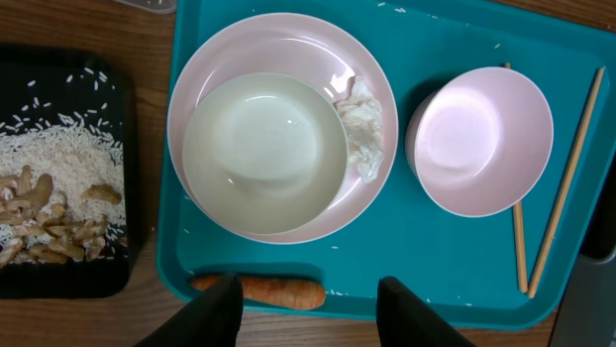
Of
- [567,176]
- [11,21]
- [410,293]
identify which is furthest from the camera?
[567,176]

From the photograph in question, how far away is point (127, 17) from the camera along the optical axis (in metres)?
0.249

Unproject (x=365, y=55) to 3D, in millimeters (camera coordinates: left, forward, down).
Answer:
(-46, 256, -94)

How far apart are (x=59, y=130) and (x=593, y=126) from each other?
48.8 centimetres

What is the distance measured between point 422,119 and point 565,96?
174 mm

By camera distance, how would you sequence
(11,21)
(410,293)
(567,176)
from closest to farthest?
(410,293) < (11,21) < (567,176)

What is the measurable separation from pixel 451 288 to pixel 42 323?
0.398 m

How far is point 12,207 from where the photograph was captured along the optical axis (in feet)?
0.825

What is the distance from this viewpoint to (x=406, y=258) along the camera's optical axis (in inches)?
12.67

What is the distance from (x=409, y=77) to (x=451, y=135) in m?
0.066

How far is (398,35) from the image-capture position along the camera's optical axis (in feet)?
0.897

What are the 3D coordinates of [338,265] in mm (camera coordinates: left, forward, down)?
(-30, 315, 90)

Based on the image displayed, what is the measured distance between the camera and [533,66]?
0.293 m

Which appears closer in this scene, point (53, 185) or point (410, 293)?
point (410, 293)

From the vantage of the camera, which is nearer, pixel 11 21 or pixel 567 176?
pixel 11 21

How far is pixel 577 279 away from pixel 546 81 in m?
0.218

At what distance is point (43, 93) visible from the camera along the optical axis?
0.253 m

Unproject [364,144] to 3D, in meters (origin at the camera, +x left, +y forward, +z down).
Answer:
(-0.045, 0.252, -0.023)

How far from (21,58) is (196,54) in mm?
136

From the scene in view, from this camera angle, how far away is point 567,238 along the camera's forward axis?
13.01 inches

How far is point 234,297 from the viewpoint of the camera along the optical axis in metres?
0.086

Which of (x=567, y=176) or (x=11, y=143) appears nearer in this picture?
(x=11, y=143)

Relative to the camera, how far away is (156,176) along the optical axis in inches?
10.95
